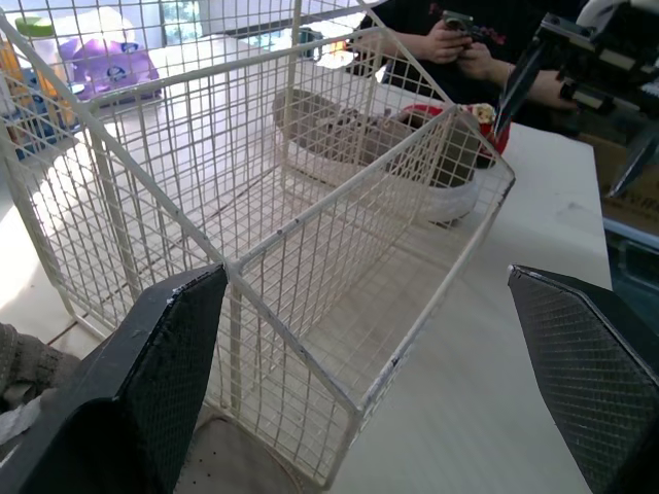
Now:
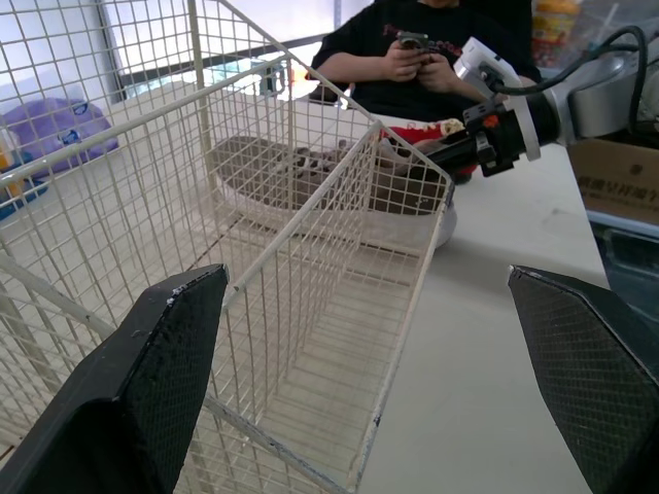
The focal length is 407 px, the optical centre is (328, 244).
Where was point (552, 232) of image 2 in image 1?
[565, 224]
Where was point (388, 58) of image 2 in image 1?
[430, 37]
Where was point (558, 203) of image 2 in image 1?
[576, 198]
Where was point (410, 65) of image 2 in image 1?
[451, 47]
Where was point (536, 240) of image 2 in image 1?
[549, 229]
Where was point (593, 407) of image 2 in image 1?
on the gripper
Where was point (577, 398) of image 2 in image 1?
on the gripper
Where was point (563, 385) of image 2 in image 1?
on the gripper
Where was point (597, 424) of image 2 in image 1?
on the gripper
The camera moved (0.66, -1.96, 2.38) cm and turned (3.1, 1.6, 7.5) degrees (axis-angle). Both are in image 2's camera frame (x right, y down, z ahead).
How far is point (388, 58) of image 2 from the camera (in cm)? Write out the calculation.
Match in image 1: (430, 37)
Lens distortion: small
Without the rotation = (430, 37) rotated by (-3.1, -1.6, -7.5) degrees = (390, 55)
Shift in y = 55 - 58 = -3 px, too small to triangulate
Depth ≈ 98.8 cm
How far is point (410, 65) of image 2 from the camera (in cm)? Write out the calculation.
Match in image 1: (451, 47)
Lens distortion: small
Without the rotation = (451, 47) rotated by (-3.1, -1.6, -7.5) degrees = (411, 62)
Shift in y = 62 - 65 = -3 px, too small to triangulate
Depth ≈ 97.1 cm
